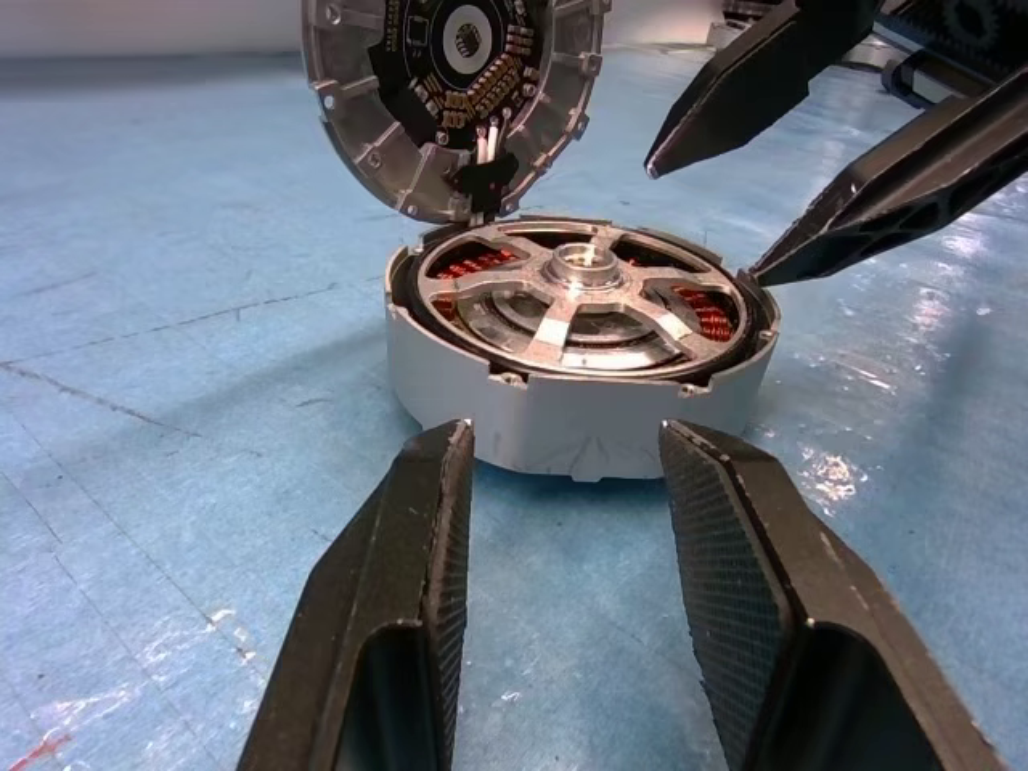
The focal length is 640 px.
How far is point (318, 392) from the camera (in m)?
0.16
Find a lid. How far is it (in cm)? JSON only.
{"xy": [452, 100], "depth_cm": 15.6}
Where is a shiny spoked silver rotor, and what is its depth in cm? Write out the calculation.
Pixel: (569, 305)
Edge pixels: (417, 286), (745, 311)
Span in the image = sqrt((745 - 417)^2 + (311 - 286)^2) = 329 px
Actual span: about 7.5 cm
Depth = focal length * actual span / span in the image = 640 * 7.5 / 329 = 14.6 cm
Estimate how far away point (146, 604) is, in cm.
10.8
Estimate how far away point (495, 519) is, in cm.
13.2
